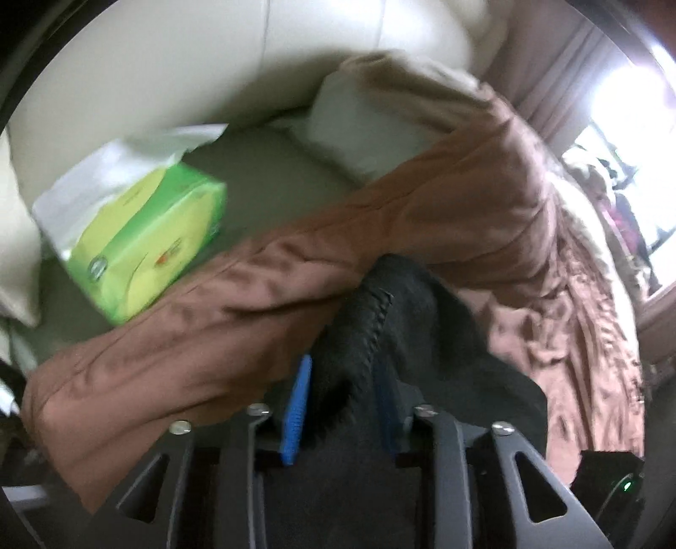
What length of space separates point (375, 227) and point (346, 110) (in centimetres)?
16.3

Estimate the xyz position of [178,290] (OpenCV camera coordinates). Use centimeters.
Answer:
(-11.1, -0.1, 15.4)

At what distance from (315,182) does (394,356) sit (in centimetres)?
22.4

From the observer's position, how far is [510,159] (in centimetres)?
22.3

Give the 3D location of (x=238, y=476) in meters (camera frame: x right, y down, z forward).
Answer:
(-0.025, 0.046, 0.049)

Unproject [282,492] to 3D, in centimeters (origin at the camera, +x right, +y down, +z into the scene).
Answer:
(-2.9, 10.0, 9.9)

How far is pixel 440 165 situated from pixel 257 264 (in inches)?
8.21

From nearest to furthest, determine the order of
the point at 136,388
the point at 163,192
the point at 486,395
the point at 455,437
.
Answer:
the point at 455,437 → the point at 136,388 → the point at 163,192 → the point at 486,395

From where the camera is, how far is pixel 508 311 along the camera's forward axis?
0.280 meters

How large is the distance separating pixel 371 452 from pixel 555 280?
411mm

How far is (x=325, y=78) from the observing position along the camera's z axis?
25.6cm

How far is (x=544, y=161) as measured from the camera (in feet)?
0.855

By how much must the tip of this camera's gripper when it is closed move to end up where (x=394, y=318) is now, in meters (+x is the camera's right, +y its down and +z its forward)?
(0.036, -0.017, 0.040)

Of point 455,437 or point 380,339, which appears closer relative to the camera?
point 455,437

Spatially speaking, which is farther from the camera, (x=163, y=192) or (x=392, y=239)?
(x=392, y=239)

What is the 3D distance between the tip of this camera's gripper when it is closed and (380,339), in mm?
38

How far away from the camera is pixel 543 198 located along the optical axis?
25.2cm

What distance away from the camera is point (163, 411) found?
0.121 metres

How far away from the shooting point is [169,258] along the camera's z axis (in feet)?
0.500

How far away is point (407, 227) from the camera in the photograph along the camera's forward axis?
0.244 metres

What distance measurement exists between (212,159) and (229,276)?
178 millimetres

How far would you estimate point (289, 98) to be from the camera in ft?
0.883

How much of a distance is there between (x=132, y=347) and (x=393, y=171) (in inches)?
11.07

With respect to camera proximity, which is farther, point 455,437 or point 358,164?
point 358,164

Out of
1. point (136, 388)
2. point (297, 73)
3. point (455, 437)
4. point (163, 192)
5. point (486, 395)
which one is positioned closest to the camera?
point (455, 437)

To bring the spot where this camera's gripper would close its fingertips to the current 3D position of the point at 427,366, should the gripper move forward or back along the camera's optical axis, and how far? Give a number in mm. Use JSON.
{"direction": "forward", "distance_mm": 39}

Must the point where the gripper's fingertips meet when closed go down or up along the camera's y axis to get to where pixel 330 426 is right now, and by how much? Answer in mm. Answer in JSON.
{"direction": "down", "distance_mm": 37}
